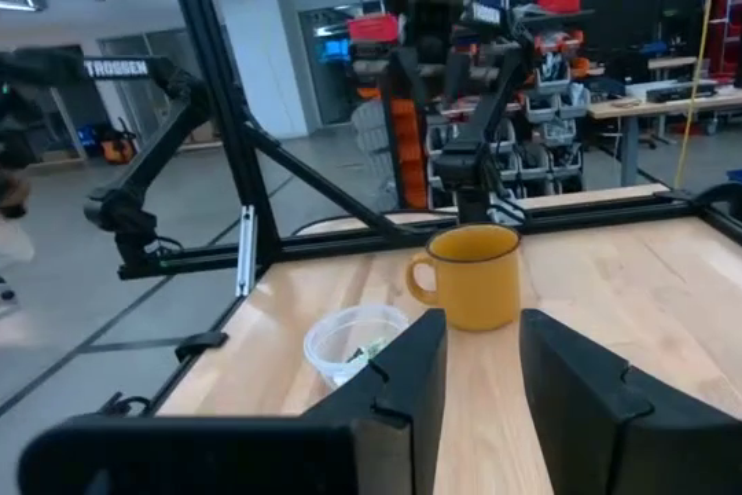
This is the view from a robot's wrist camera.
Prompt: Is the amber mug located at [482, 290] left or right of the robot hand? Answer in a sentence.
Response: Relative to the end effector, the amber mug located at [482, 290] falls on the right.

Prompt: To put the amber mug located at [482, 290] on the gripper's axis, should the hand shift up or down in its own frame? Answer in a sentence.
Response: In the end effector's frame, pointing straight at the amber mug located at [482, 290] requires the gripper to move down.

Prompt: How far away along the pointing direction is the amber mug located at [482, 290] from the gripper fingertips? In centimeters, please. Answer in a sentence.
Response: The amber mug located at [482, 290] lies ahead of the gripper tips, along the gripper axis, by 34 cm.

